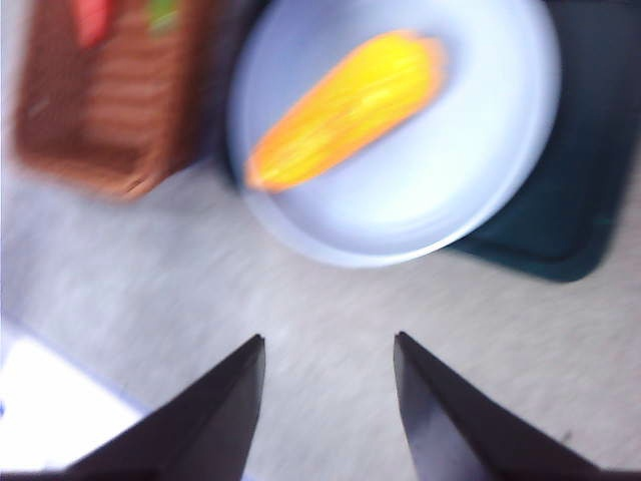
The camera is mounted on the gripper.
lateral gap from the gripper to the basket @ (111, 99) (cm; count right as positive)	-20
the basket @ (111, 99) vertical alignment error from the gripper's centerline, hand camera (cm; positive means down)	-4
